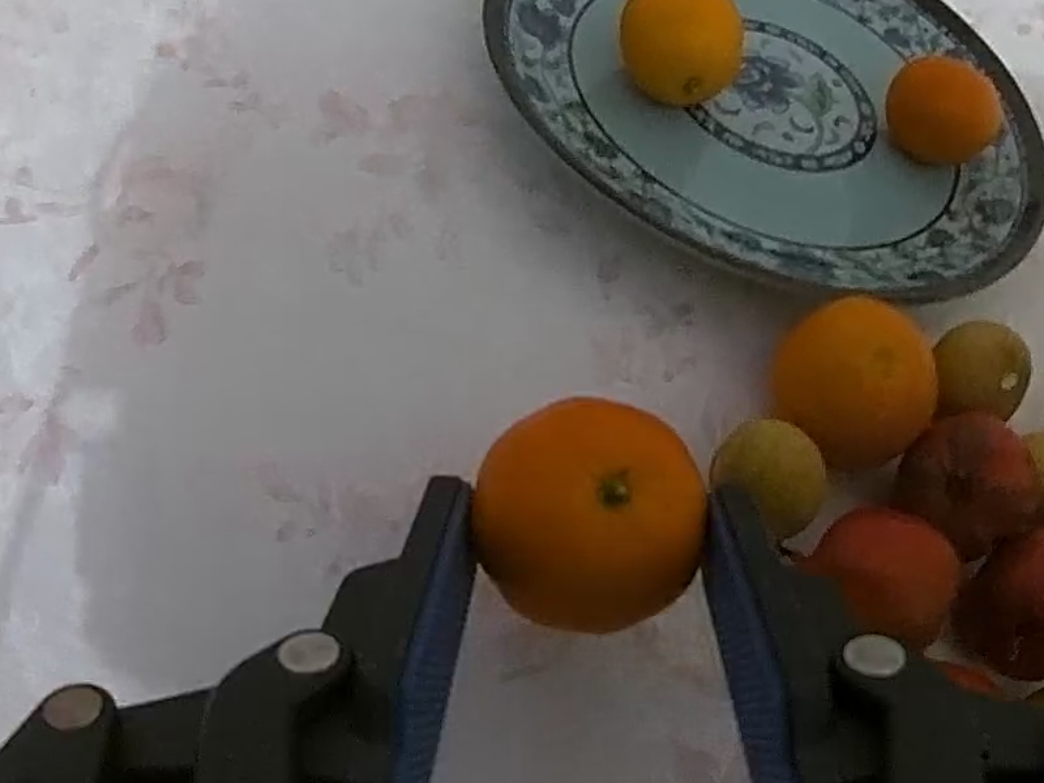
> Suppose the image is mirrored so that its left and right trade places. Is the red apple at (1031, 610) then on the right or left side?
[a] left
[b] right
a
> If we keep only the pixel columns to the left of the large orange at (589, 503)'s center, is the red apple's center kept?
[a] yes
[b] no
b
